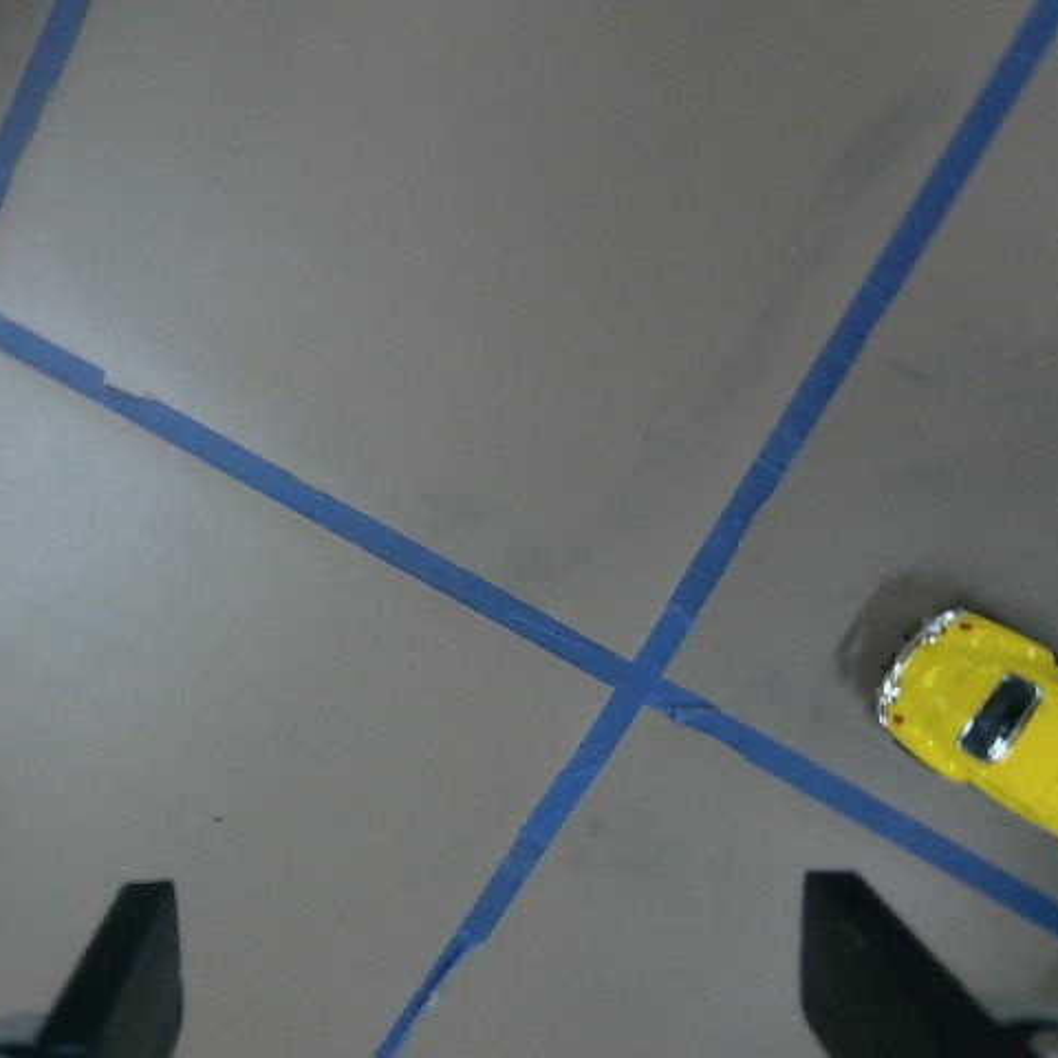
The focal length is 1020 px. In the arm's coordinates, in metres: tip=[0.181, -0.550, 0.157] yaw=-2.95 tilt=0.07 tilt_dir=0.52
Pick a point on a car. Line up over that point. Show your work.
Car: pixel (979, 699)
Spot straight below the gripper: (483, 651)
Gap right in the picture: about 0.141 m
Gap up in the picture: about -0.007 m
Picture right, in the arm's axes = (cos(yaw), sin(yaw)) = (cos(-2.95), sin(-2.95)) = (-0.982, -0.190)
Picture up, in the arm's axes = (-sin(yaw), cos(yaw)) = (0.190, -0.982)
Move = gap right * picture right + gap up * picture up = 0.141 * (-0.982, -0.190) + (-0.007) * (0.190, -0.982) = (-0.140, -0.020) m
Goal = tip + move = (0.181, -0.550) + (-0.140, -0.020) = (0.041, -0.570) m
Distance to move = sqrt((-0.140)^2 + (-0.020)^2) = 0.141 m
Lined up before the move (within 0.02 m)? 0.141 >= 0.02, so no
